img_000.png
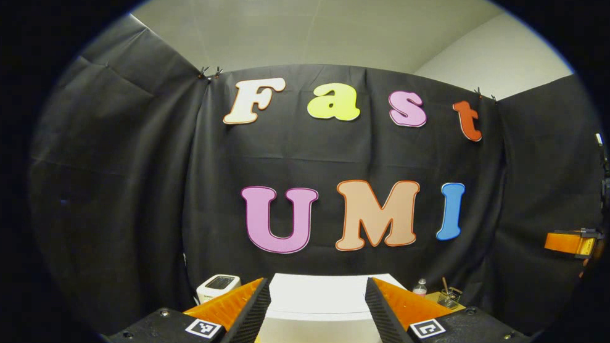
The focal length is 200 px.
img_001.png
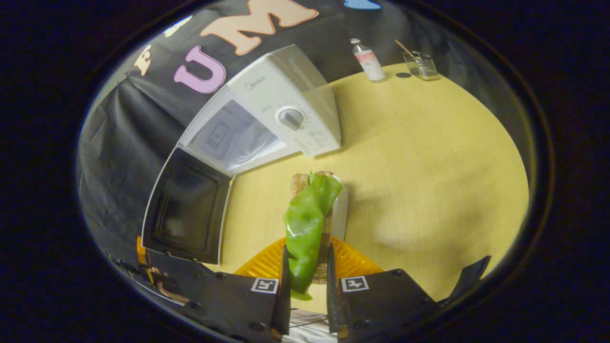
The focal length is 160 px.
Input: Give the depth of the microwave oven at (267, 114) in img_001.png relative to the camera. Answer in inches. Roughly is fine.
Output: Close to 9 in.
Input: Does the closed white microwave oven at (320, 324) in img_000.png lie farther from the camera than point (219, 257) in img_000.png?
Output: no
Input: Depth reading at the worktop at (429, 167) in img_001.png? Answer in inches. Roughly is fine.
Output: 7 in from the camera.
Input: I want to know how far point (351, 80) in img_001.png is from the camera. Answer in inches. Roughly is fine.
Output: Looks like 17 in.
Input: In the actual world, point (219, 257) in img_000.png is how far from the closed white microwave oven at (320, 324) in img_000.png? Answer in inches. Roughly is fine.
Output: Roughly 24 in in a straight line.
